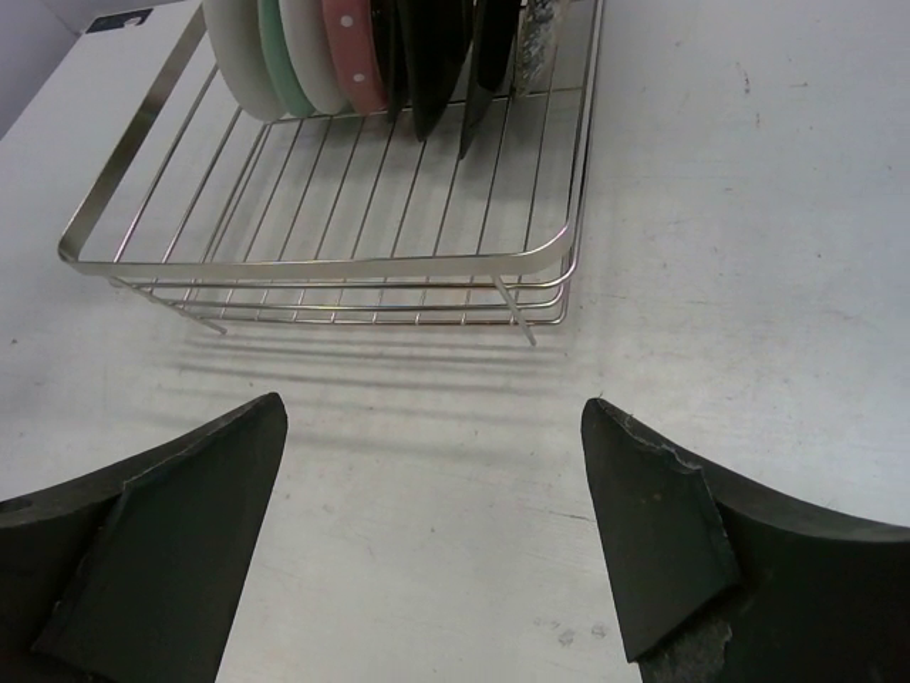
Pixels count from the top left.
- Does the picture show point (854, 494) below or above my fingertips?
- In the picture, point (854, 494) is below the fingertips.
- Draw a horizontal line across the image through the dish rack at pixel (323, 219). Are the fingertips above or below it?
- In the image, the fingertips are below the dish rack at pixel (323, 219).
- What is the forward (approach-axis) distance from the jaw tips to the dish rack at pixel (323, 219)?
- In the pointing direction, the distance still to close between the jaws and the dish rack at pixel (323, 219) is 0.27 meters.
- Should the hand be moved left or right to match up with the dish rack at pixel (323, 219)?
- Aligning the TCP with the dish rack at pixel (323, 219) requires a shift to the left.
